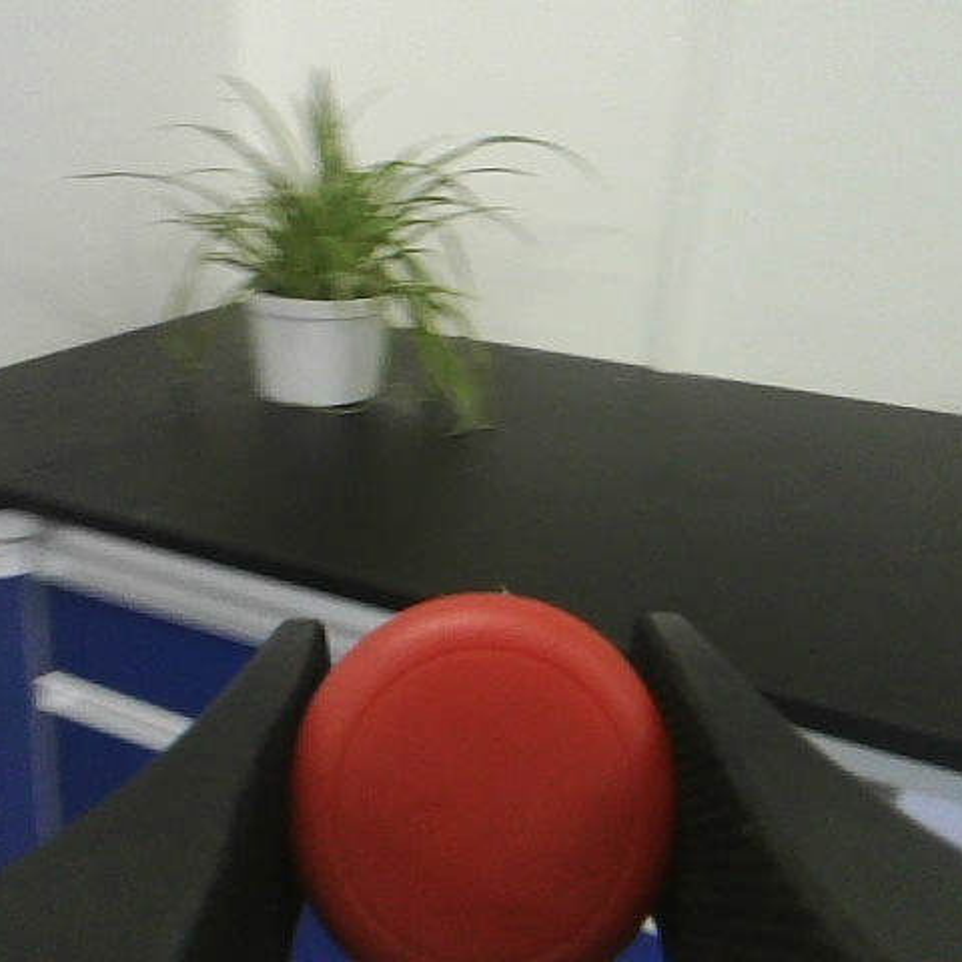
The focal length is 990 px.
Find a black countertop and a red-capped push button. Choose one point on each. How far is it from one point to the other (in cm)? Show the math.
Black countertop: at (708, 504), depth ~ 90.5 cm
Red-capped push button: at (479, 782), depth ~ 8.9 cm
Offset across the image ~ 20.5 cm
Depth offset = 90.5 - 8.9 = 81.6 cm
Distance = sqrt(offset across the image**2 + depth offset**2) = sqrt(20.5**2 + 81.6**2) = 84.1 cm
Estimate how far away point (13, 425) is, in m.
1.040
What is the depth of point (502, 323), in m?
1.502
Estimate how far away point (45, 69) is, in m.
1.215
